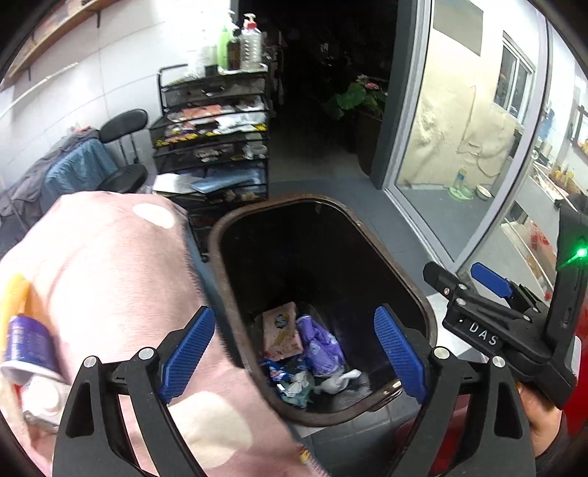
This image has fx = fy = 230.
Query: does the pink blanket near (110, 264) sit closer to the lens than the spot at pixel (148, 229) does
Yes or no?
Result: yes
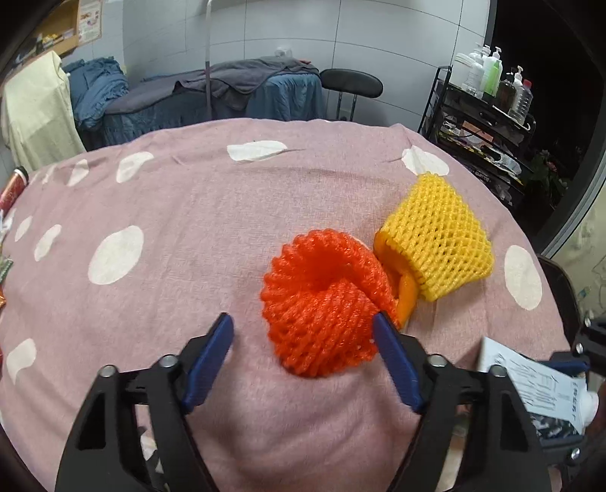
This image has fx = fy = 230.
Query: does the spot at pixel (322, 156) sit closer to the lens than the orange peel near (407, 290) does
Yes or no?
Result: no
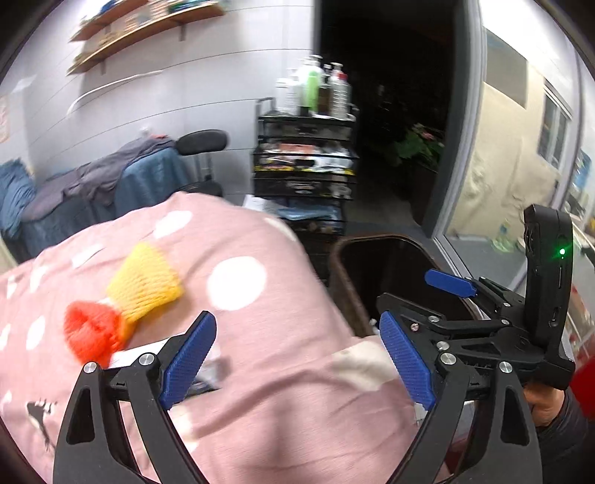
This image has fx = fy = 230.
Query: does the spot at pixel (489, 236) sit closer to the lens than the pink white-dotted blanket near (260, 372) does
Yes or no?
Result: no
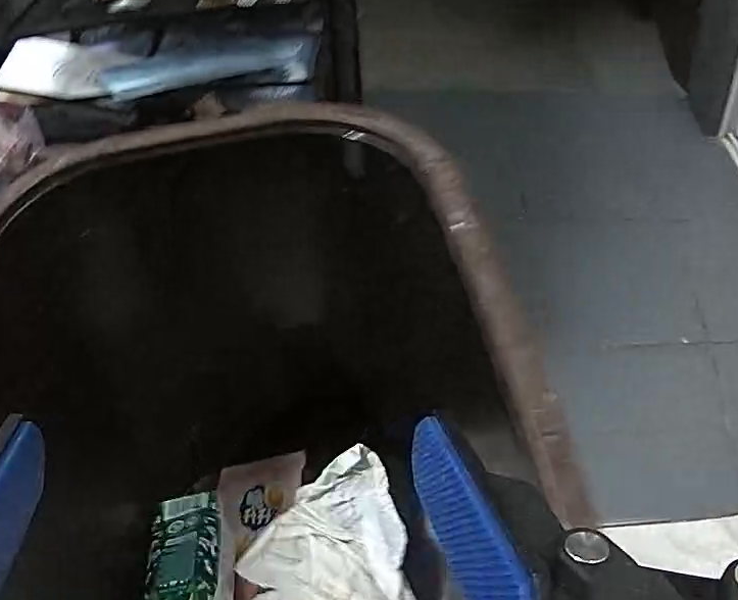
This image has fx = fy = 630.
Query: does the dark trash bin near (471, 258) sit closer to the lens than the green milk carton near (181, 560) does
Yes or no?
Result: yes
